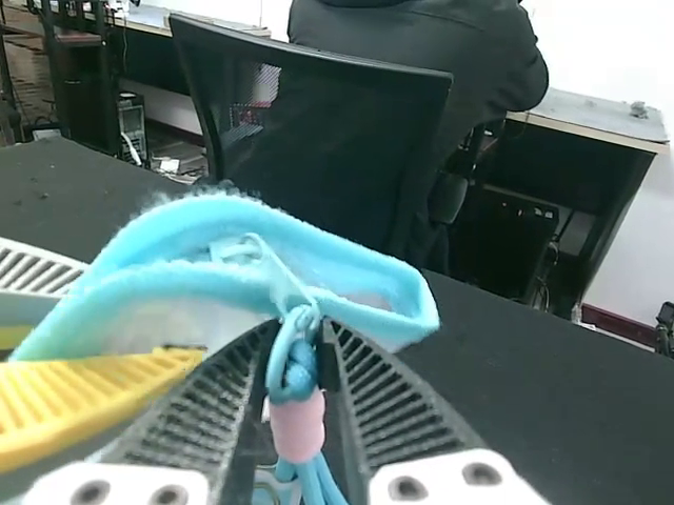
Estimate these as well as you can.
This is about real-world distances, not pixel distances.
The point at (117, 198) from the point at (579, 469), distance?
It comes to 48.1 centimeters.
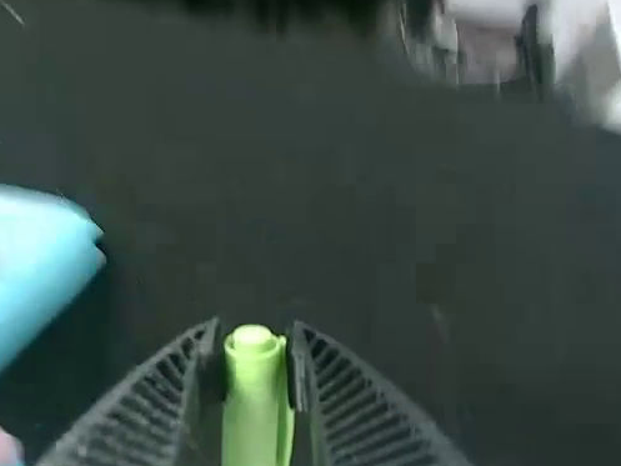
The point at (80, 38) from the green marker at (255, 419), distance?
It comes to 31.1 centimeters.
